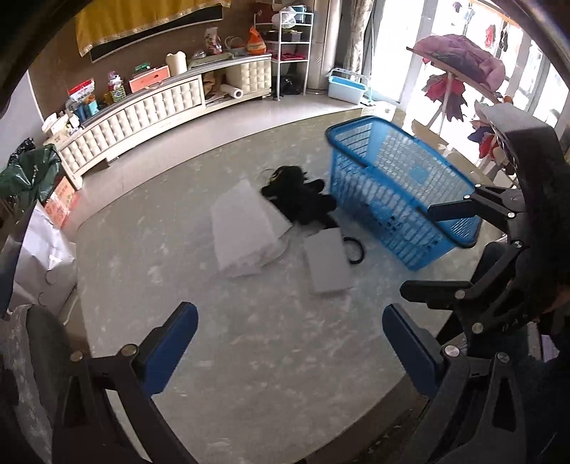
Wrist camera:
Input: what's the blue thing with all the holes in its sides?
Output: It's a plastic basket.
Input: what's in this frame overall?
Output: A fisheye view of a room with a grey table holding a blue basket and a few small items, a long pale cabinet along the back, and black gripper parts at the edges.
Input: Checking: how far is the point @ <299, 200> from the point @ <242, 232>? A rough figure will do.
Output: 11 cm.
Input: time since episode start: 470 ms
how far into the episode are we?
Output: We're 470 ms in.
